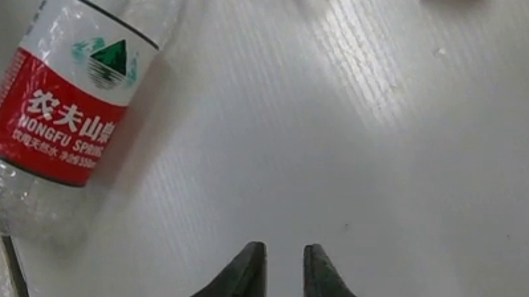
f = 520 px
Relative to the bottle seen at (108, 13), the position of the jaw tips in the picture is lower.
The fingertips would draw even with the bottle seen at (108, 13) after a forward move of 15.4cm.
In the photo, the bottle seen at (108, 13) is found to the left of the gripper.
